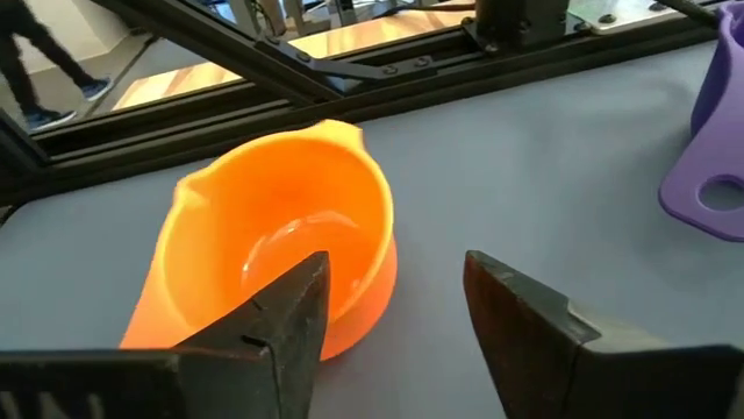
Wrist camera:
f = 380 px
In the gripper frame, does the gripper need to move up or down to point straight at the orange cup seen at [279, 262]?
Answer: Down.
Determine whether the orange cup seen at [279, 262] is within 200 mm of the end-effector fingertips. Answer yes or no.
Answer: Yes.
